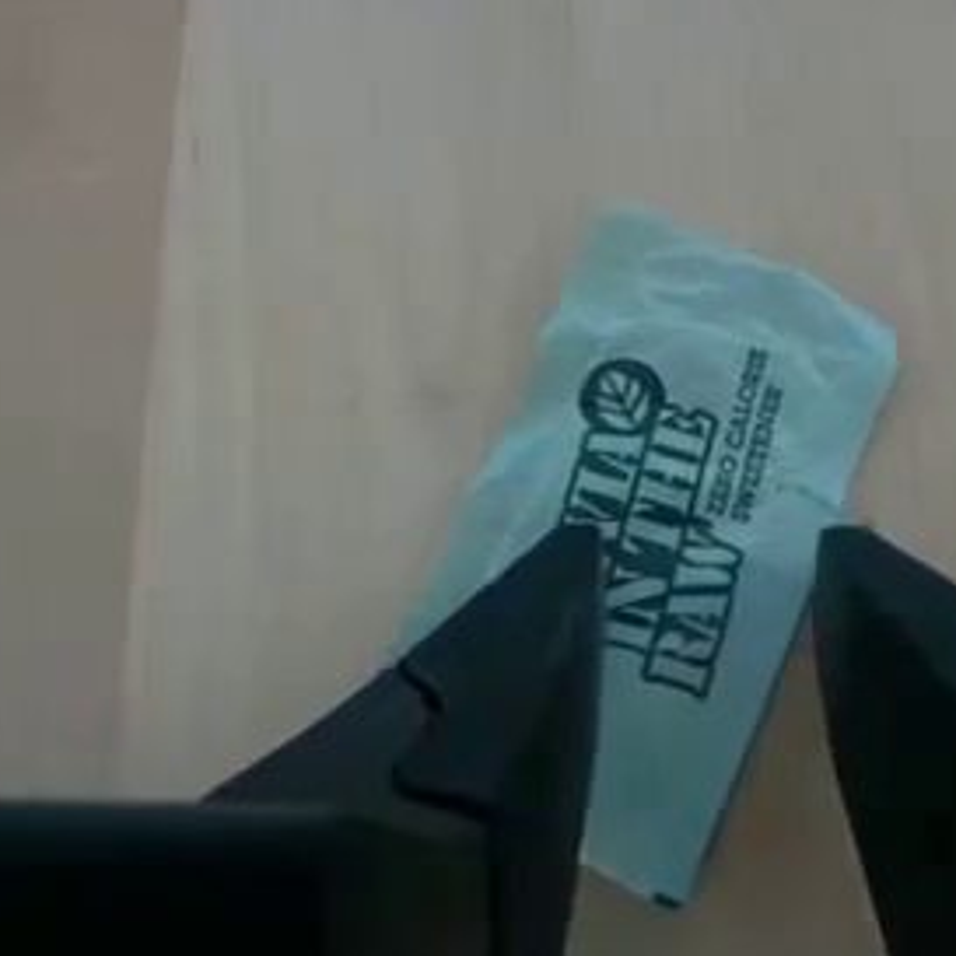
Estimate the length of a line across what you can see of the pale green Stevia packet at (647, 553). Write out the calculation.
Actual size ≈ 3.2 cm
Endpoints: (472, 483), (800, 615)
Apparent size = √((800 − 472)² + (615 − 483)²) = 354 px
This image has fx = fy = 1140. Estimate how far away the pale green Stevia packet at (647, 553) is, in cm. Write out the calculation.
Distance = focal length × actual size / apparent size = 1140 × 3.2 / 354 = 10.3 cm
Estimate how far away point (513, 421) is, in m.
0.10
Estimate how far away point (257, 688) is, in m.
0.10
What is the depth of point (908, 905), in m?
0.08
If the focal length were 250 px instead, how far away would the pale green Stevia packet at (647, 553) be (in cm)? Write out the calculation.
Distance = focal length × actual size / apparent size = 250 × 3.2 / 354 = 2.3 cm
